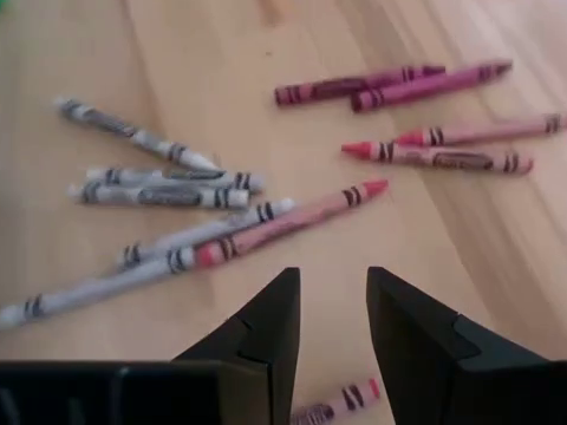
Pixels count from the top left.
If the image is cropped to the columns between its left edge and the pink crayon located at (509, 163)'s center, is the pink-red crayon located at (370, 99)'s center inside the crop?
yes

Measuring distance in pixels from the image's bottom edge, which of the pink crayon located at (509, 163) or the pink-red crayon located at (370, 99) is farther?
the pink-red crayon

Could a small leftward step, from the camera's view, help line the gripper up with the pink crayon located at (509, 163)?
no

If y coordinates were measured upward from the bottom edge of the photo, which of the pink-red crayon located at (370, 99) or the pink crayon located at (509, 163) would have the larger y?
the pink-red crayon

